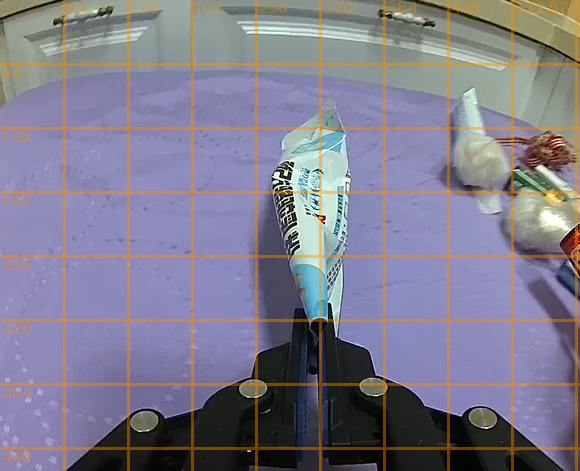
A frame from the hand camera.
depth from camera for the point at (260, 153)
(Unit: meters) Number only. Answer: 0.262
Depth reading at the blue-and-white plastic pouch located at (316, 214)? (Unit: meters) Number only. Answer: 0.136
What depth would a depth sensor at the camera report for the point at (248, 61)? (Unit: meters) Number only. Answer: 0.589
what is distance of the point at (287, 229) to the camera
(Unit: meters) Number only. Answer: 0.129
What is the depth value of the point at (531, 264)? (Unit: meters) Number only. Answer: 0.198
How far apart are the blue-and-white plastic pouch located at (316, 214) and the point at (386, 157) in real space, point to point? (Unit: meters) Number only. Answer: 0.166
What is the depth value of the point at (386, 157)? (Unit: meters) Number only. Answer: 0.275
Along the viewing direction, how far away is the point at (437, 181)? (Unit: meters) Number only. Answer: 0.258
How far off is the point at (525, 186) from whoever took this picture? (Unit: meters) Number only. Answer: 0.239
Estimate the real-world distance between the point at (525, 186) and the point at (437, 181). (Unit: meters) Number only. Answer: 0.079
